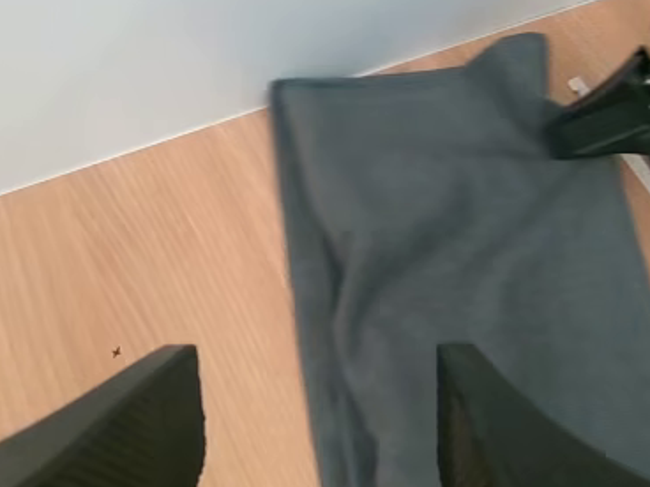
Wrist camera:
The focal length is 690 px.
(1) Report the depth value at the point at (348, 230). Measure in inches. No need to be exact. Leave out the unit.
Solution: 16
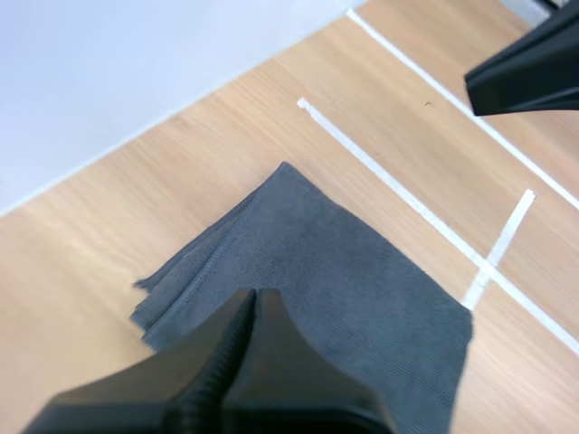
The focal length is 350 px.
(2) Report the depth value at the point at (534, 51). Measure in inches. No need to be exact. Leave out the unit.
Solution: 6
